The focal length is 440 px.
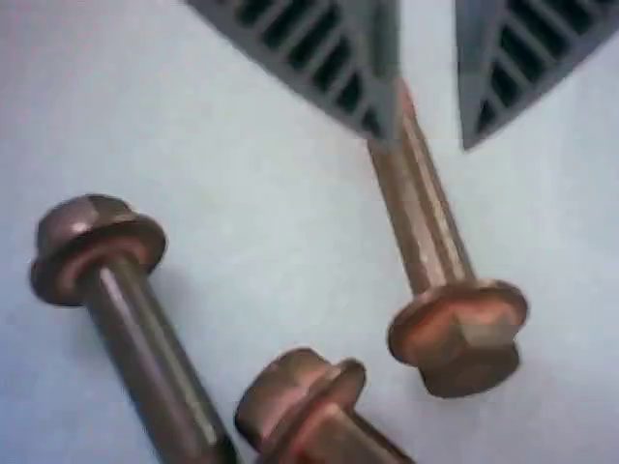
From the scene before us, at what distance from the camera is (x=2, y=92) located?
144 millimetres

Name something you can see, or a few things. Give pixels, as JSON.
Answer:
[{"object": "copper-coloured flanged bolt", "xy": [430, 232]}]
